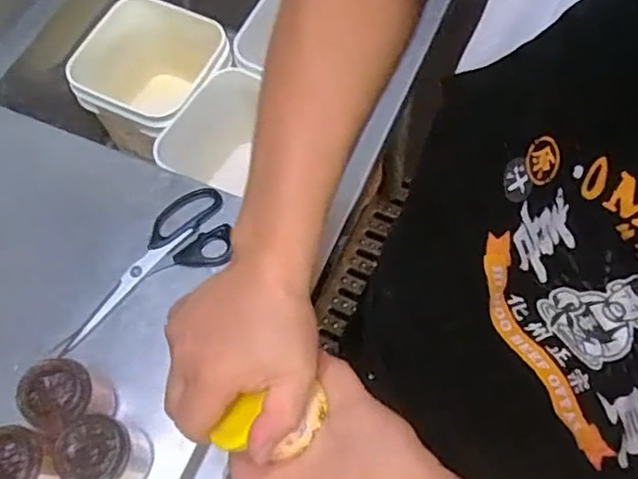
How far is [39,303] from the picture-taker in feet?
2.274

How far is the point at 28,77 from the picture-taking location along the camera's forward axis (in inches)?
35.73

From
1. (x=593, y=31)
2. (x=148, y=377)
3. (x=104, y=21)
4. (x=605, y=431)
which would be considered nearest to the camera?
(x=593, y=31)

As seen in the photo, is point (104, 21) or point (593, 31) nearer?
point (593, 31)

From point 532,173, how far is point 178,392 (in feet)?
0.806

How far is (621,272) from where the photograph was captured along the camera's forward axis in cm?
25.1

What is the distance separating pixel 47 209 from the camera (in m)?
0.738

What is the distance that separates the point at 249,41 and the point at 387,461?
0.728 meters

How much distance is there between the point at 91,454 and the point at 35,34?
64.2 cm

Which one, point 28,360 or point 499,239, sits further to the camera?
point 28,360

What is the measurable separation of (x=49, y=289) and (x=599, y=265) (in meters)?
0.614

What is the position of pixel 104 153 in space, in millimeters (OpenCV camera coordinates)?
(-270, -108, 775)

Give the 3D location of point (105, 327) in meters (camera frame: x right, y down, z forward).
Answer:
(-0.237, 0.098, 0.683)

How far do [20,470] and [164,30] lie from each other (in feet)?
2.460

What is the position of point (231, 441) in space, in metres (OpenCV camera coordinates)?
(-0.053, 0.122, 0.373)

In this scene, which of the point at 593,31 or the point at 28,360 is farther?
the point at 28,360

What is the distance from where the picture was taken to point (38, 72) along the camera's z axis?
3.023 ft

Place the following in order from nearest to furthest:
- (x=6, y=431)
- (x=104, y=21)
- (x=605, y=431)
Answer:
(x=605, y=431)
(x=6, y=431)
(x=104, y=21)

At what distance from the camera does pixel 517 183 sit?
0.291m

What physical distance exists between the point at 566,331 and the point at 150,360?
1.645 feet

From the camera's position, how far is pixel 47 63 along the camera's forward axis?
3.068ft

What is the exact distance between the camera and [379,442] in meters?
0.391

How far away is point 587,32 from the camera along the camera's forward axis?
245mm
